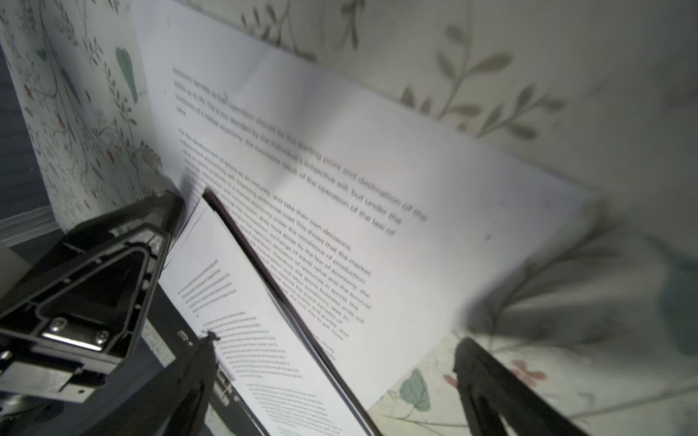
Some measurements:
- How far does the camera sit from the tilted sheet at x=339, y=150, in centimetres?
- It's about 9.7cm away.
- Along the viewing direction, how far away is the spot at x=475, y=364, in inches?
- Looks like 3.4in.
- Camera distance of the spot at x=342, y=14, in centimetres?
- About 7.7cm from the camera.
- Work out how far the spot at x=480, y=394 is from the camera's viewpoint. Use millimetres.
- 83mm, roughly.
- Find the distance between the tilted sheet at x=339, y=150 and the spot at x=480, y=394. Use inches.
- Approximately 3.7in.
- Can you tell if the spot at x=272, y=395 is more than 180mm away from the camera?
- Yes
